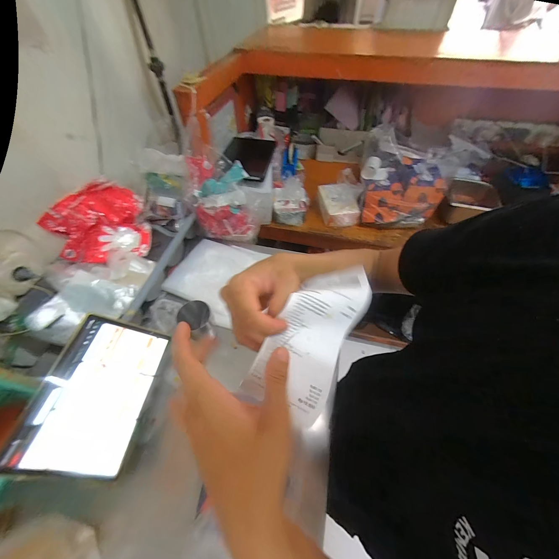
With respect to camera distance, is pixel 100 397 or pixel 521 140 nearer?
pixel 100 397

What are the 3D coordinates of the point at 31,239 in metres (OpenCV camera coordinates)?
(-0.628, -0.102, 0.598)

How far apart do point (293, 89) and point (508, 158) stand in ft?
3.380

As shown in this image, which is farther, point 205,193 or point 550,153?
point 550,153

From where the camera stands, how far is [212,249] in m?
0.715

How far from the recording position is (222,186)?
2.248 feet

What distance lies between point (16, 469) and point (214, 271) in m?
0.489

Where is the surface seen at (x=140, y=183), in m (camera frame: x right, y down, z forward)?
(-0.451, -0.312, 0.769)

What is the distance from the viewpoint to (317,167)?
1.146m

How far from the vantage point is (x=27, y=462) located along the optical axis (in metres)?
0.347

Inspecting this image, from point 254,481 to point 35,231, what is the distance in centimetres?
80.6

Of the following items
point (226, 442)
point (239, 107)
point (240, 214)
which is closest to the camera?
point (226, 442)

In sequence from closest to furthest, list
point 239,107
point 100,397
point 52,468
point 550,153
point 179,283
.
point 52,468
point 100,397
point 179,283
point 239,107
point 550,153

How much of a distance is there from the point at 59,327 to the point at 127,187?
0.466 m

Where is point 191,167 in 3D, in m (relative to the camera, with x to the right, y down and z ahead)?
(-0.249, -0.320, 0.673)

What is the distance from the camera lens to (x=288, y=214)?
84.3 cm

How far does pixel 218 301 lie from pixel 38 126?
63.3cm

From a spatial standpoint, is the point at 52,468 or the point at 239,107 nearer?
the point at 52,468

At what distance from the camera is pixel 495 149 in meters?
1.107

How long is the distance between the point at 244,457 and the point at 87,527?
0.457 m

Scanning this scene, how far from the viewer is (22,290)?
1.803ft

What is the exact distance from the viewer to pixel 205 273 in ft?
2.220

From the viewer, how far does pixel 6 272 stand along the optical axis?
1.745ft
